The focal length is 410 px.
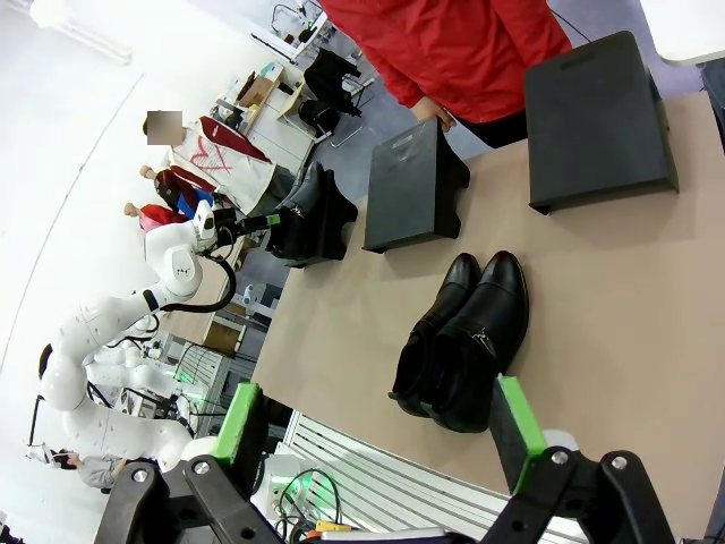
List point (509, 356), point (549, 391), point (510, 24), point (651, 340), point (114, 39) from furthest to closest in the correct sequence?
point (114, 39) > point (510, 24) > point (509, 356) > point (549, 391) > point (651, 340)

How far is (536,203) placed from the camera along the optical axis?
0.546 metres

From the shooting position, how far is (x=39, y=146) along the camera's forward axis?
3.754 meters

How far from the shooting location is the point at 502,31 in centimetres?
66.0

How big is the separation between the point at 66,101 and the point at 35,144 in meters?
0.722

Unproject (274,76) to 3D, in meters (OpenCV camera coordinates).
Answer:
(-1.101, -2.520, 4.589)

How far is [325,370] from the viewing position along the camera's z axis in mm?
908

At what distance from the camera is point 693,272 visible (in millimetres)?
370

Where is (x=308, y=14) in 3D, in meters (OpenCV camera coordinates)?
(-0.667, -3.229, 4.243)

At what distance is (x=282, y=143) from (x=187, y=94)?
63.74 inches

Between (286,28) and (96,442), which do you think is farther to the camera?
(286,28)

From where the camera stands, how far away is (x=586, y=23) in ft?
5.825

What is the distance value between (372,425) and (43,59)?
614.7cm

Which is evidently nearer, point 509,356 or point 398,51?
point 509,356

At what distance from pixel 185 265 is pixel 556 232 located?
775 mm

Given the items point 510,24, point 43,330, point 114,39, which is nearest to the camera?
point 510,24

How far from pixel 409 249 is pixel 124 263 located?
467.7 cm

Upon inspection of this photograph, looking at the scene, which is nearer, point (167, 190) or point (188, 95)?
point (167, 190)

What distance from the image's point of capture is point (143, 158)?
471.4 cm

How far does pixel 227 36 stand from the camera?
4.562 m

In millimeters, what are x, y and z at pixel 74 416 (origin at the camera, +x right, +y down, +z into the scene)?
(-651, 307, 726)

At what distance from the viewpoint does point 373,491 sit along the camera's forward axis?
2.657 ft

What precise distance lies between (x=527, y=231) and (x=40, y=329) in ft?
16.055
